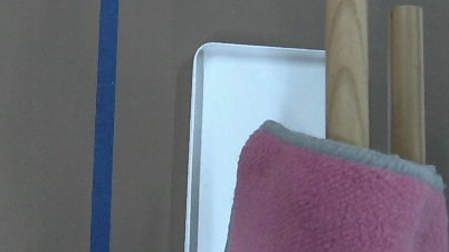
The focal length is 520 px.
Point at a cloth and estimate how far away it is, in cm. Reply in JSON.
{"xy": [338, 243], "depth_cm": 16.4}
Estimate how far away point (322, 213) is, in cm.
16.8
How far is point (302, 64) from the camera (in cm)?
31.7
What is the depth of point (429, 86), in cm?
33.8
